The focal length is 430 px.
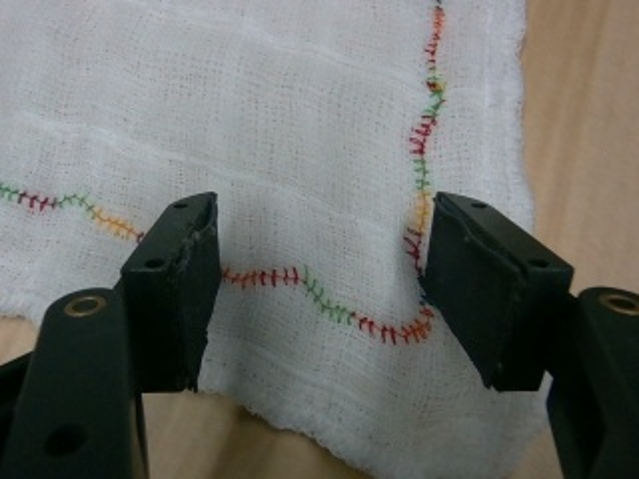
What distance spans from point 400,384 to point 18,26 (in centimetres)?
15.0

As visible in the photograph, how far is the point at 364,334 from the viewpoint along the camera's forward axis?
94mm

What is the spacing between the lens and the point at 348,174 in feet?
0.34

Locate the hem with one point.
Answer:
(312, 394)

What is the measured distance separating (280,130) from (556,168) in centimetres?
7.5

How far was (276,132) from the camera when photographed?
110mm

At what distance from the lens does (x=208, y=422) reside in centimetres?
9.5

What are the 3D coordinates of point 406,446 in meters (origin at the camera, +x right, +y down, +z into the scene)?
(0.017, 0.042, 0.088)

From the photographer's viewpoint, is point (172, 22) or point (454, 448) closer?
point (454, 448)

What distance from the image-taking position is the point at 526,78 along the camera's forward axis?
0.430 feet

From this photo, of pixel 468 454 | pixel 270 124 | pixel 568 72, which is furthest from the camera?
pixel 568 72

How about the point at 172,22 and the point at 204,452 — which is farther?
the point at 172,22

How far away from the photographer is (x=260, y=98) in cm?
12.1

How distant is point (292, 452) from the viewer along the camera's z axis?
83mm

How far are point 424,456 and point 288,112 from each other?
0.09 meters

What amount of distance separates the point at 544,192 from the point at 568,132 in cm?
2.2

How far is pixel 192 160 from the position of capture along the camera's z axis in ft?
0.36

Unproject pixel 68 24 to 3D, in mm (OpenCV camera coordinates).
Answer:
(-78, -67, 129)
